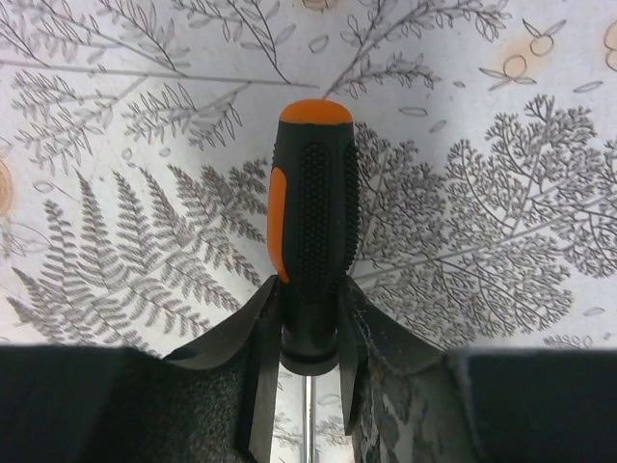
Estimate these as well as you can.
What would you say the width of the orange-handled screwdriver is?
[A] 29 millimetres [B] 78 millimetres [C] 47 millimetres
A
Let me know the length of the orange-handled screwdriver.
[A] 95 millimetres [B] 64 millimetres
A
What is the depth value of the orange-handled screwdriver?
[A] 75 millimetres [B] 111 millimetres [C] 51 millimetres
B
